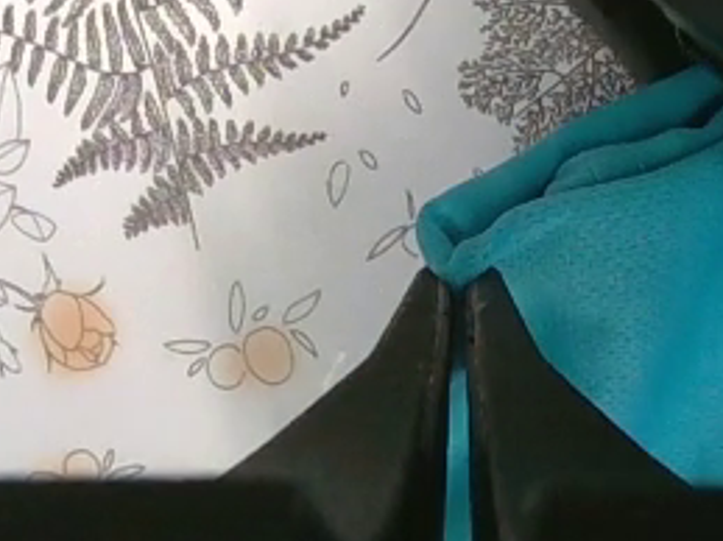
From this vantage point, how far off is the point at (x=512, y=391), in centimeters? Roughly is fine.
10
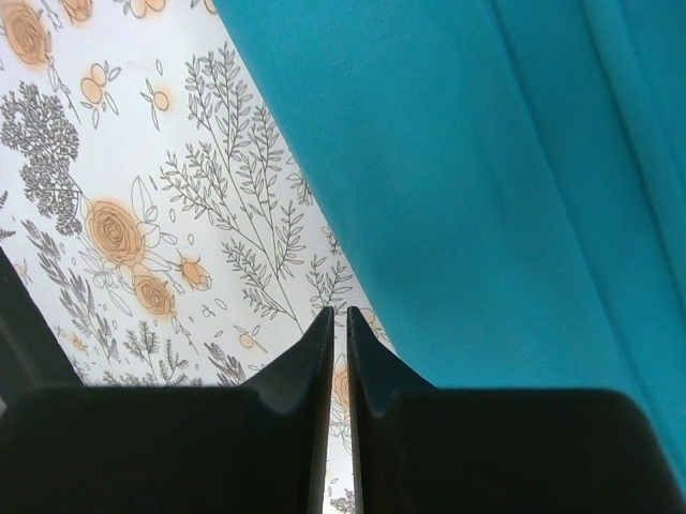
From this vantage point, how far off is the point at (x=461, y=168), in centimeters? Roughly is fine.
15
